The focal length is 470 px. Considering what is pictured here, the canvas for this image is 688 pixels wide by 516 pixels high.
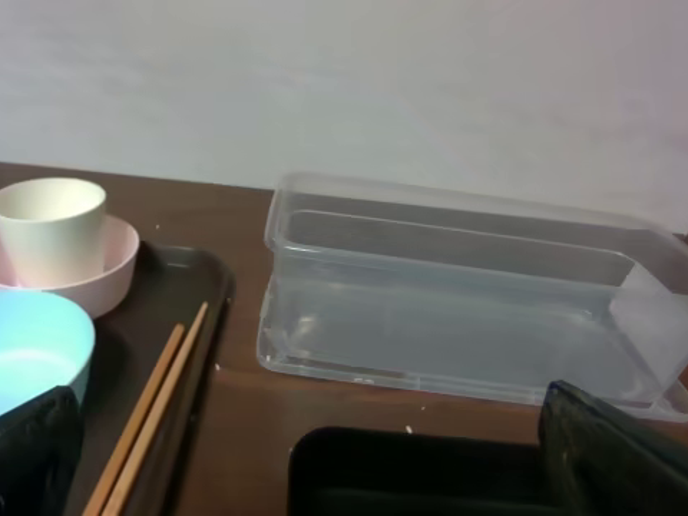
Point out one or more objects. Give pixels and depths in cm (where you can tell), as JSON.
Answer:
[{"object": "black bin", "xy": [420, 473], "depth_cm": 26.2}, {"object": "clear bin", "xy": [478, 294]}, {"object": "chopsticks", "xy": [155, 409], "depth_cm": 28.2}]

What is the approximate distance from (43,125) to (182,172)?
182 millimetres

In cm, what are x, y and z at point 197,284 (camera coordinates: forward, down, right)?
(40.6, 2.4, -13.2)

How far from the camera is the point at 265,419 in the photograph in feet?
0.97

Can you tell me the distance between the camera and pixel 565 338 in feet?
1.24

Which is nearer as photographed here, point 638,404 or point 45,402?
point 45,402

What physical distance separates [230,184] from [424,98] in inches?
10.41

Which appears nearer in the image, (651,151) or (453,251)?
(453,251)

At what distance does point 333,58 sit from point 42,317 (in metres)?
0.40

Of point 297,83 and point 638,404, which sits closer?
point 638,404

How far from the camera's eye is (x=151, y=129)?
0.56 meters

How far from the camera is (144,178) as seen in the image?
0.59 metres

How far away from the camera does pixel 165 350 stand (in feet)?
1.08

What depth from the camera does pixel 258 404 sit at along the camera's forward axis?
30.6 centimetres

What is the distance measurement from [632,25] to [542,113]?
11.7 cm

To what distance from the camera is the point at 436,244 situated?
407 millimetres

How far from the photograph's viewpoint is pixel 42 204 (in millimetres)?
325

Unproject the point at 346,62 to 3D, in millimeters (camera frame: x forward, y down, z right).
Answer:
(526, -221, 1)
